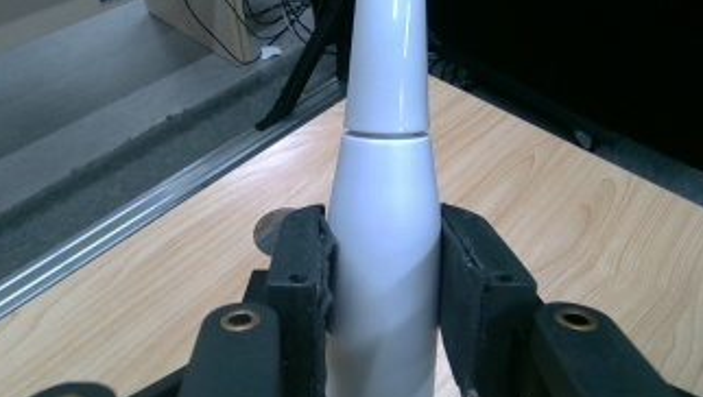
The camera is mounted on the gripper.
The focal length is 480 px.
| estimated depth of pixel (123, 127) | 1.4 m |
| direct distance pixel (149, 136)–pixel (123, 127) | 0.1 m |
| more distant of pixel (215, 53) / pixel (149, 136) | pixel (215, 53) |
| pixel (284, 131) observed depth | 1.4 m |
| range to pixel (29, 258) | 1.1 m |
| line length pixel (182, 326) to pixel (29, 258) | 1.0 m |
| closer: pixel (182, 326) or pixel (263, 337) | pixel (263, 337) |
